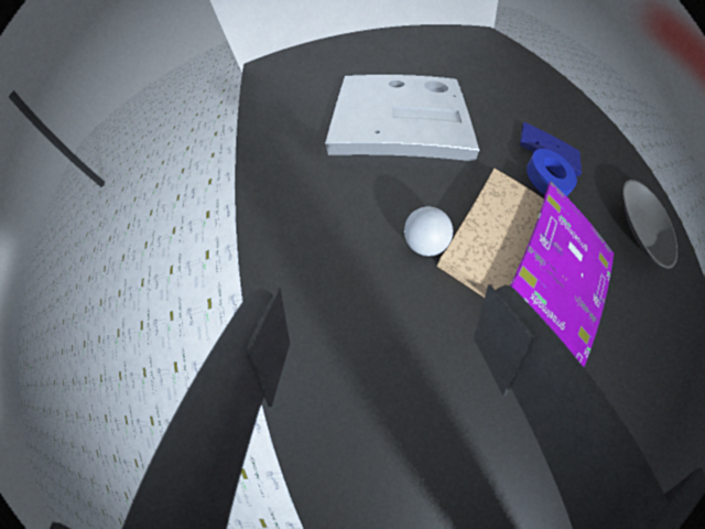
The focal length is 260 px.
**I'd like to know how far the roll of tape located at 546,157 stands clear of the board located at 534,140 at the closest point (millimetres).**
5 mm

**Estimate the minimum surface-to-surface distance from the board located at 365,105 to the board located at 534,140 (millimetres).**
69 mm

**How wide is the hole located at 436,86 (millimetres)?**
34 mm

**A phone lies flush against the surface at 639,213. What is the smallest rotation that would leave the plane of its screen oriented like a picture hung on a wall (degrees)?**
88 deg

